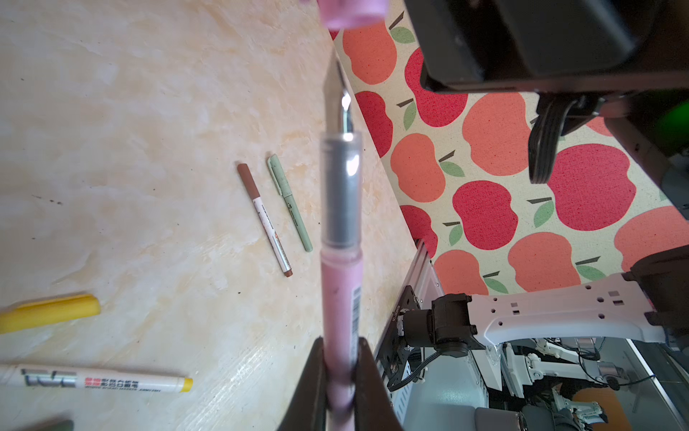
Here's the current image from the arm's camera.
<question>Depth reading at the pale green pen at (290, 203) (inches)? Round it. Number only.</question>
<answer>13</answer>
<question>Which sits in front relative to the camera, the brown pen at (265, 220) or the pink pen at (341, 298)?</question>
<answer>pink pen</answer>
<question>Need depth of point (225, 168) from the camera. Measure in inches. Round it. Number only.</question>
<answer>11</answer>
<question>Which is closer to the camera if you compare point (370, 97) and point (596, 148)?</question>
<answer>point (596, 148)</answer>
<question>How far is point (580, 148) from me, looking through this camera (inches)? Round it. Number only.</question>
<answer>20</answer>
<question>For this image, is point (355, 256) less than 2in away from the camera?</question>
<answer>no</answer>
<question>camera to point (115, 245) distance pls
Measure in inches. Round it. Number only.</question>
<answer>7</answer>
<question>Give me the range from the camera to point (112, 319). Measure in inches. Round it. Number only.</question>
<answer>7</answer>
